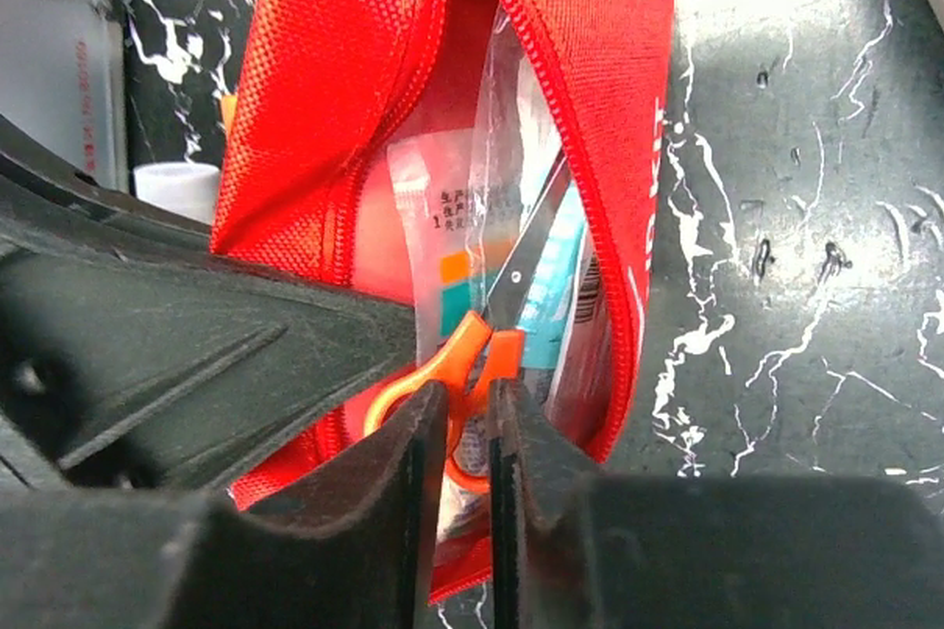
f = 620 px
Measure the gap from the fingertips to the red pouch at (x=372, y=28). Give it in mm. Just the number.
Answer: 82
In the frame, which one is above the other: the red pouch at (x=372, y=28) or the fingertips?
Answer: the red pouch at (x=372, y=28)
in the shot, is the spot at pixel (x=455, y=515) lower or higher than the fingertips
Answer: lower
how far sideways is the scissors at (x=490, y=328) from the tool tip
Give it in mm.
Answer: 6 right
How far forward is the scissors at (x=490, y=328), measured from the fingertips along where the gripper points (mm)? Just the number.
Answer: 9
